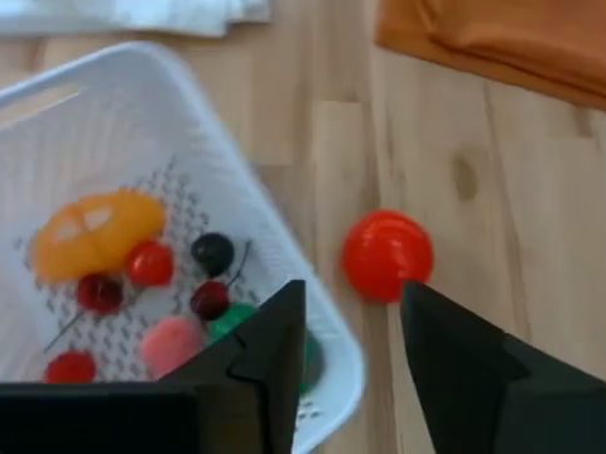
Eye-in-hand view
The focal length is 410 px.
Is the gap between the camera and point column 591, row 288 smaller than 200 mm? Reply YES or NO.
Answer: NO.
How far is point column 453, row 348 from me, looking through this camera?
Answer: 72 mm.
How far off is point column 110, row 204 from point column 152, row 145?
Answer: 52 mm.
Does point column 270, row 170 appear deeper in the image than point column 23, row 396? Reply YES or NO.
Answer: YES.
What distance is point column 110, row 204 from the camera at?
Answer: 229 mm.
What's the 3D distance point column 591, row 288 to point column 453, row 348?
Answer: 270 mm.
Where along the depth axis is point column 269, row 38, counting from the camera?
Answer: 299 mm.
